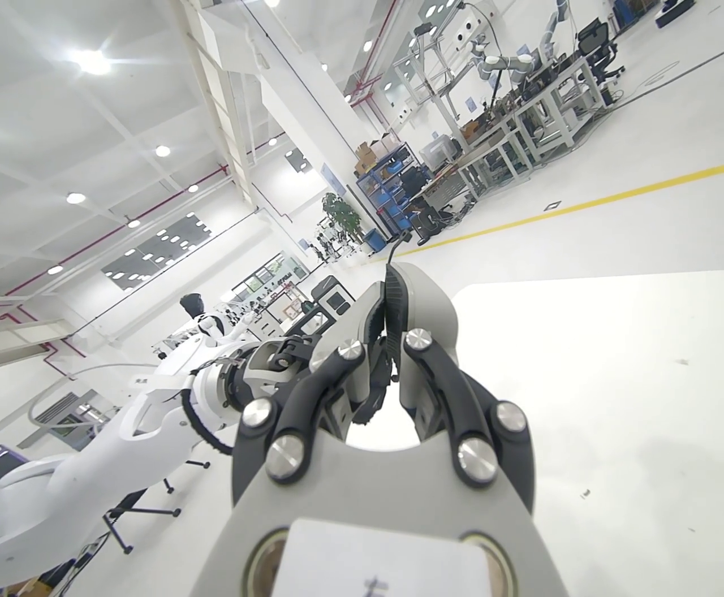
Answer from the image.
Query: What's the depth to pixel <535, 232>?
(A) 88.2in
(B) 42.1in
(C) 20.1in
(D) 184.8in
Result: A
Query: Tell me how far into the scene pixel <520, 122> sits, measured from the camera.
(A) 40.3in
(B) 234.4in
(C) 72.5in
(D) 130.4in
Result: D
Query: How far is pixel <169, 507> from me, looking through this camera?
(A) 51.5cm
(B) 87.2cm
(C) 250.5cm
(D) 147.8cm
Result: C
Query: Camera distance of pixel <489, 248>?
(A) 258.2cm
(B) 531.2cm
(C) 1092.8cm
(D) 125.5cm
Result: A
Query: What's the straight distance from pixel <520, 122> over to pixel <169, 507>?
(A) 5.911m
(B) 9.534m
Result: A
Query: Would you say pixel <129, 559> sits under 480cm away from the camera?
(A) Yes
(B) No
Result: A
